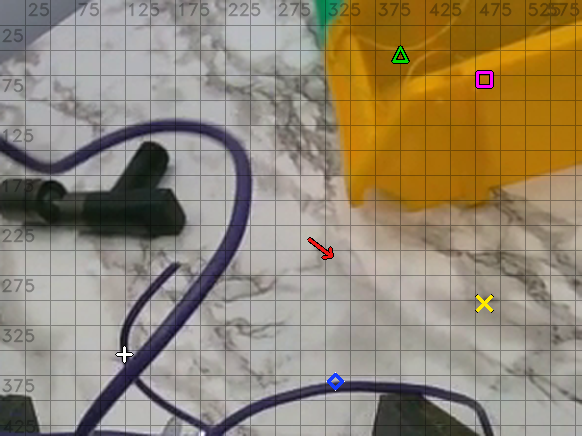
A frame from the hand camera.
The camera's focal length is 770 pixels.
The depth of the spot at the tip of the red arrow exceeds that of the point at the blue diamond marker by 0.053 m.
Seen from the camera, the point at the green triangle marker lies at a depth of 0.433 m.
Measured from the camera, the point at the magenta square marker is 0.320 m away.
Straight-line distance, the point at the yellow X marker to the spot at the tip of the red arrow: 0.080 m.
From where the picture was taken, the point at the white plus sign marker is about 0.377 m away.
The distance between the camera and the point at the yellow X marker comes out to 0.335 m.
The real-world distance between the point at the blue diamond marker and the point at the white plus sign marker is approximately 0.113 m.
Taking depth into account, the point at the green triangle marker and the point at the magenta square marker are 0.120 m apart.
